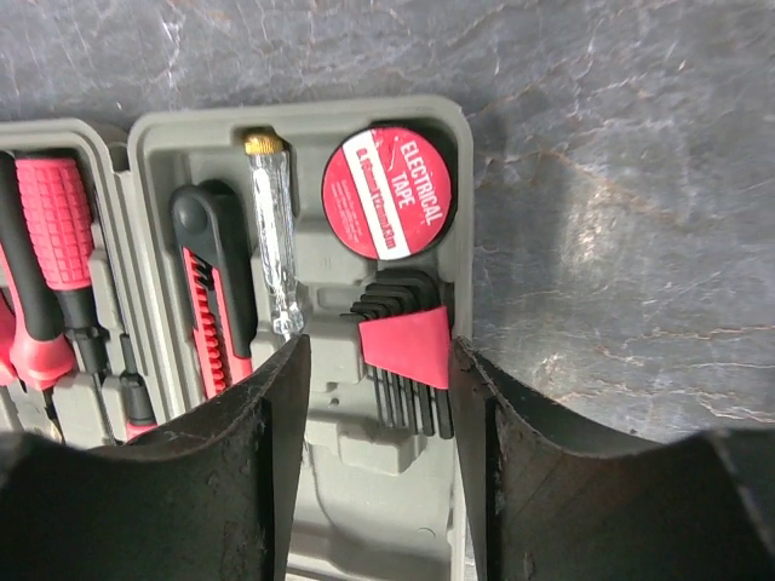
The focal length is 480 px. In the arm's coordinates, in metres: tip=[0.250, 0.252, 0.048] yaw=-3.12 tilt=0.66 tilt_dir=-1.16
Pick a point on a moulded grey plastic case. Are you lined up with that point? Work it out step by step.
Moulded grey plastic case: at (380, 508)
Where the gripper would land, going straight down: (391, 330)
Gap right in the image: about -0.011 m
Gap up in the image: about -0.094 m
Image right, in the arm's axes = (cos(yaw), sin(yaw)) = (cos(-3.12), sin(-3.12)) = (-1.000, -0.022)
Image up, in the arm's axes = (-sin(yaw), cos(yaw)) = (0.022, -1.000)
Move = gap right * image right + gap up * image up = -0.011 * (-1.000, -0.022) + (-0.094) * (0.022, -1.000) = (0.009, 0.094) m
New position = tip + move = (0.250, 0.252) + (0.009, 0.094) = (0.259, 0.346) m
Length of the move = sqrt(0.009^2 + 0.094^2) = 0.094 m
Lined up (within 0.02 m)? 0.094 >= 0.02, so no
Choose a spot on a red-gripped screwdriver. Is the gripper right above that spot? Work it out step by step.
Red-gripped screwdriver: at (55, 202)
Where the gripper would land, going straight down: (391, 330)
Gap right in the image: about -0.139 m
Gap up in the image: about 0.042 m
Image right, in the arm's axes = (cos(yaw), sin(yaw)) = (cos(-3.12), sin(-3.12)) = (-1.000, -0.022)
Image up, in the arm's axes = (-sin(yaw), cos(yaw)) = (0.022, -1.000)
Move = gap right * image right + gap up * image up = -0.139 * (-1.000, -0.022) + 0.042 * (0.022, -1.000) = (0.140, -0.039) m
New position = tip + move = (0.250, 0.252) + (0.140, -0.039) = (0.390, 0.213) m
Length of the move = sqrt(0.140^2 + (-0.039)^2) = 0.145 m
Lined up (within 0.02 m)? 0.145 >= 0.02, so no
